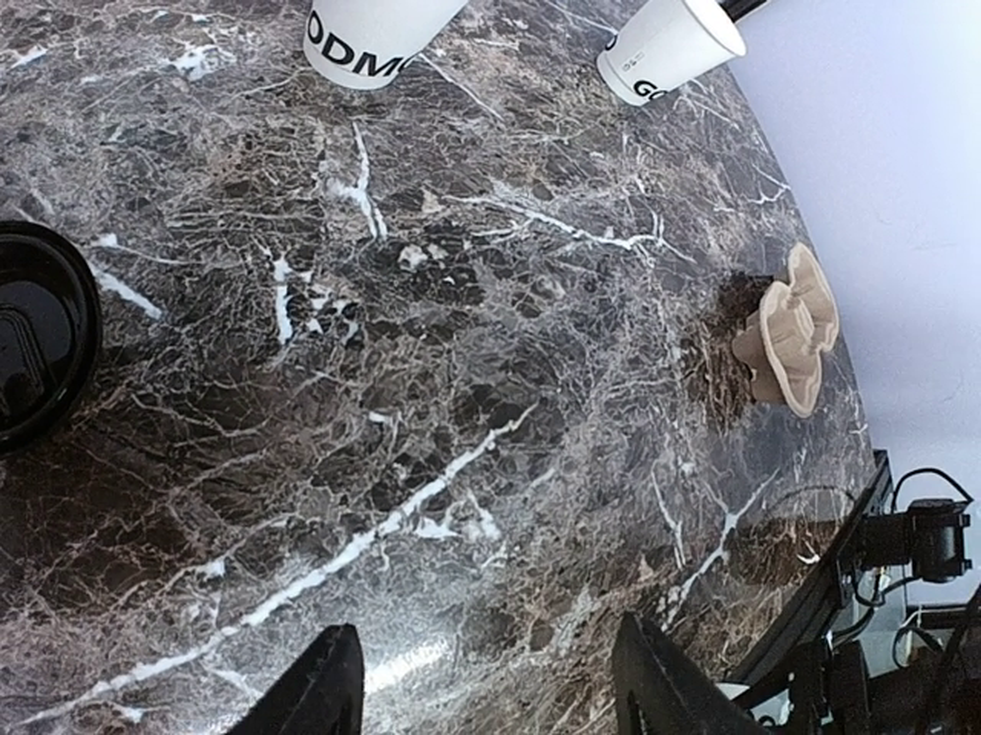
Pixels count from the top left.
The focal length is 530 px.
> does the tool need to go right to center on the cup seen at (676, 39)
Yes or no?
yes
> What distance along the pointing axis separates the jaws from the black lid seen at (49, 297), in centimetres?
8.4
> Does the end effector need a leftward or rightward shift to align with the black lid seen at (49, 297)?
left
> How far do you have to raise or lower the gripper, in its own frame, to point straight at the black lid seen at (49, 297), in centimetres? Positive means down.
-5.1
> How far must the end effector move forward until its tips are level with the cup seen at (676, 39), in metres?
0.347
